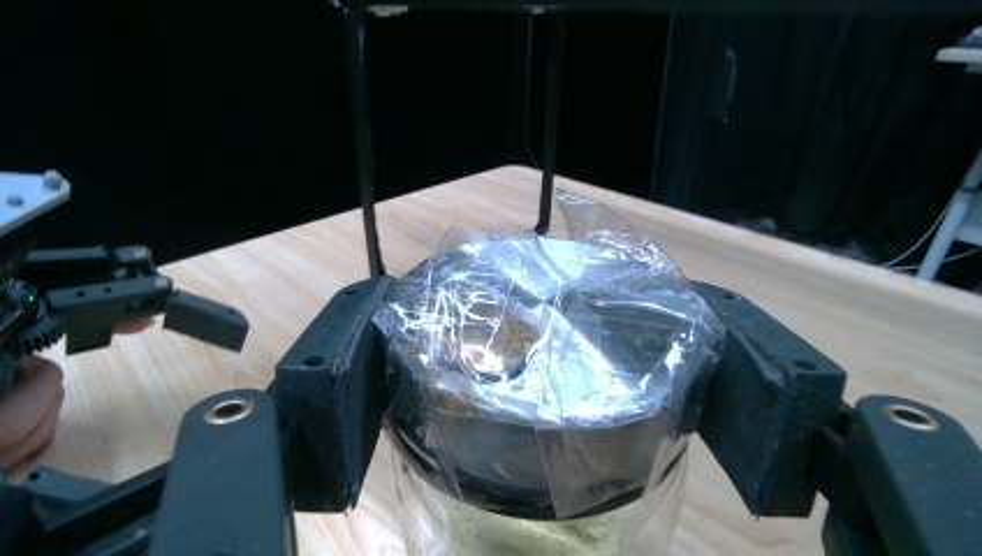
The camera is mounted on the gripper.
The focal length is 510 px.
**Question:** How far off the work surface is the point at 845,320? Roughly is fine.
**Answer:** Its height is 0.00 metres.

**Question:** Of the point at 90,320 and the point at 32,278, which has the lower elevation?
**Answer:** The point at 90,320 is lower.

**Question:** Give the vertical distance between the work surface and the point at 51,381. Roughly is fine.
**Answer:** It's 0.05 metres up.

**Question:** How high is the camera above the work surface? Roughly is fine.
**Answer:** The camera is at 0.20 metres.

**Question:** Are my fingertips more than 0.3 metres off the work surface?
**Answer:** No.

